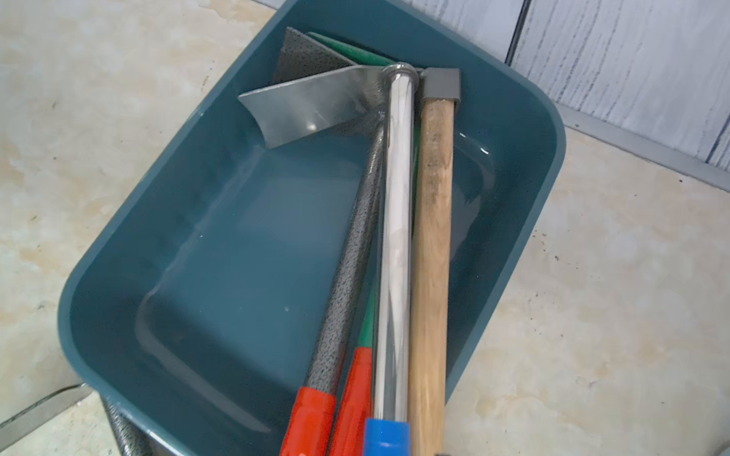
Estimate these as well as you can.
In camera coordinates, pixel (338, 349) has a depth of 208 mm.
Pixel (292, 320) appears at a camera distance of 275 mm.
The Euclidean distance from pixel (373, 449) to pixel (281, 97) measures 237 mm.
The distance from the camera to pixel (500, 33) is 366 mm.
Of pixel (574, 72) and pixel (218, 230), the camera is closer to pixel (218, 230).
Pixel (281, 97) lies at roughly 270 mm from the camera.
